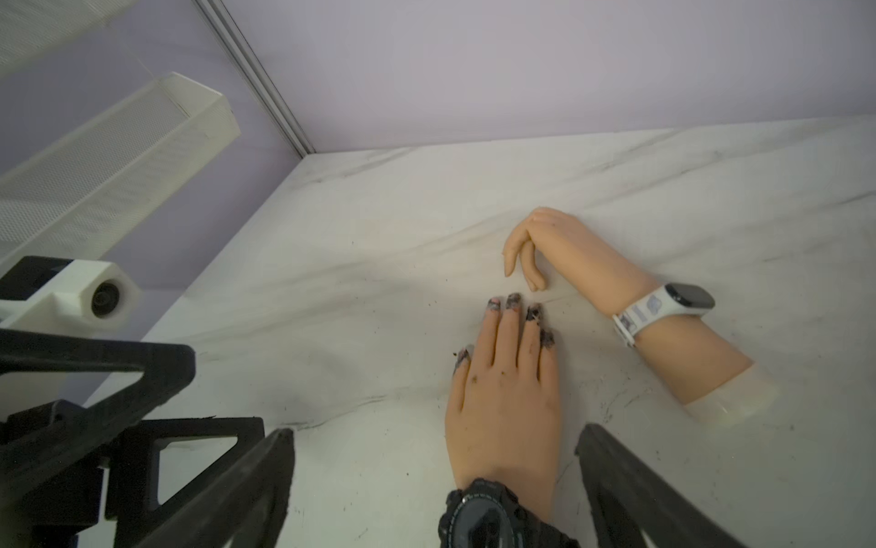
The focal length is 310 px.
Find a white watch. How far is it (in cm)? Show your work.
Position in the image: (663, 309)
Opposite edges: (617, 329), (704, 290)
Span in the image = √((704 − 617)² + (329 − 290)²) = 95 px
Real span ≈ 6.1 cm
Distance = focal length × real span / span in the image = 310 × 6.1 / 95 = 19.9 cm
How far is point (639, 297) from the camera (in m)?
0.212
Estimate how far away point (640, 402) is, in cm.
22.4
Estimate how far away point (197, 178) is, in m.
0.572
